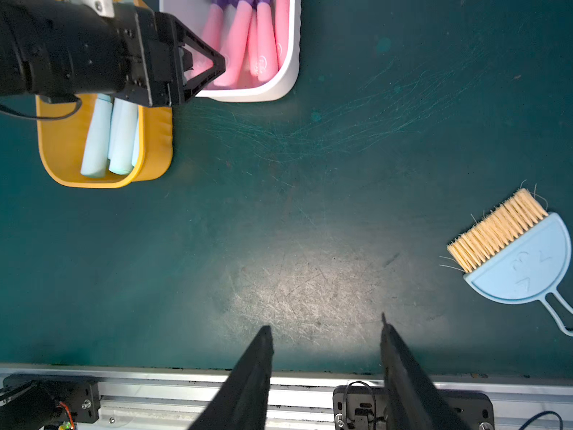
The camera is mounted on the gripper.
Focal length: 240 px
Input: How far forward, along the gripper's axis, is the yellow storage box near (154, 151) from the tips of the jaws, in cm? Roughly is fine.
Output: Approx. 25 cm.
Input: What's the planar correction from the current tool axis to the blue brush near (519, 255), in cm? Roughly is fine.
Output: 23 cm right and 9 cm down.
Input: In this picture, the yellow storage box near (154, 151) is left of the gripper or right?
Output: Left.
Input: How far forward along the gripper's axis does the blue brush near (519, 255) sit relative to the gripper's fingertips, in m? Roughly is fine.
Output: Approx. 0.17 m.
